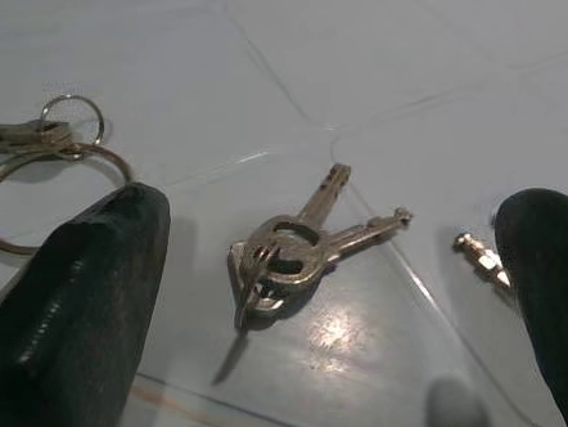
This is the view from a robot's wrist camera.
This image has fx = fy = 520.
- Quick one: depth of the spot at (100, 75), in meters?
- 0.182 m
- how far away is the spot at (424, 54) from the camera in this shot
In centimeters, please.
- 21.9 cm
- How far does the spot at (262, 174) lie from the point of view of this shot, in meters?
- 0.153 m
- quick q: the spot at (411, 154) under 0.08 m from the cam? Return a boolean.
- false
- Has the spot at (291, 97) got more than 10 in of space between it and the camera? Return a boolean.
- false
